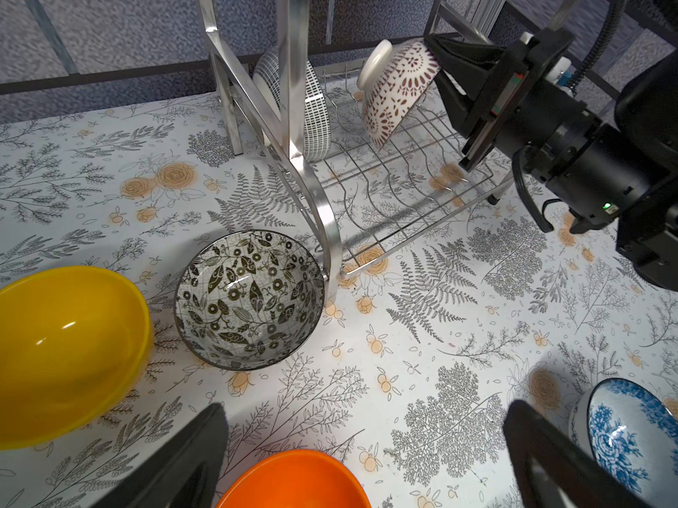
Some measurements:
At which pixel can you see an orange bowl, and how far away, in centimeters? <296, 480>, 20.9cm
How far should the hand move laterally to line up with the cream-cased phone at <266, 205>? no cream-cased phone in view
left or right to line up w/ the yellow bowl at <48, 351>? left
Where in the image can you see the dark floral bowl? <248, 299>
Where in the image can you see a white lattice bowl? <315, 114>
